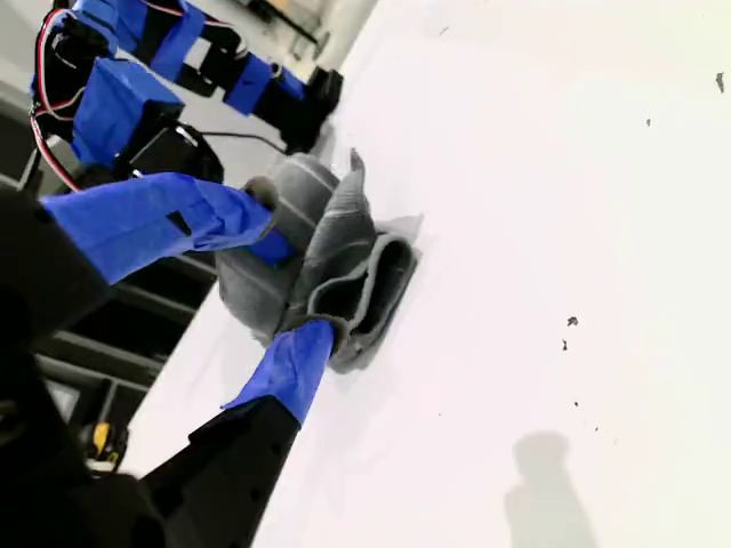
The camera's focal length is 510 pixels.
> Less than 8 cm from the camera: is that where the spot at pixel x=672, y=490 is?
no
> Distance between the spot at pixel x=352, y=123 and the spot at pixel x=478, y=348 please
They're about 32.1 cm apart.
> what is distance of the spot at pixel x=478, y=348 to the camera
About 21.3 cm.
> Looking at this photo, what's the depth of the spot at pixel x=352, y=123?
47.8 cm, roughly.
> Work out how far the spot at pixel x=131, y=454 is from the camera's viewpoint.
About 74.0 cm from the camera.
